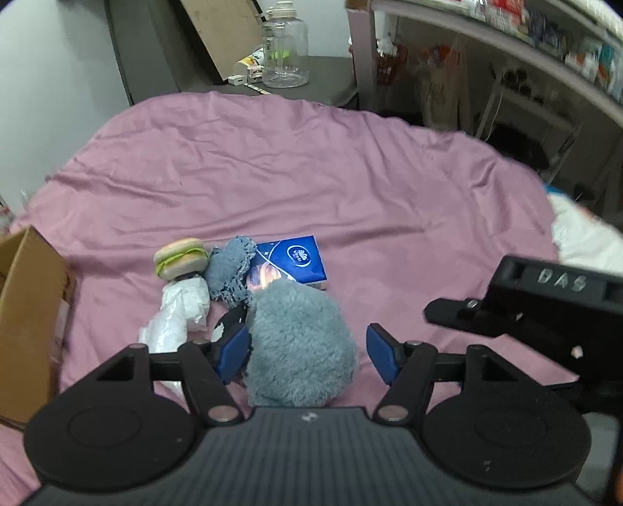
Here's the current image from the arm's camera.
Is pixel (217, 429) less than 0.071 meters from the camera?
Yes.
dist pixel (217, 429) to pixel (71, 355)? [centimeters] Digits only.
27.5
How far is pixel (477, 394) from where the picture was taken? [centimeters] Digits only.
6.0
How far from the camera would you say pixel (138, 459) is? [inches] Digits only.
1.5
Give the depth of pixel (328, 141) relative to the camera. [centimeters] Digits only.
37.8
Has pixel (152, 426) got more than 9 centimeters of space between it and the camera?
No.
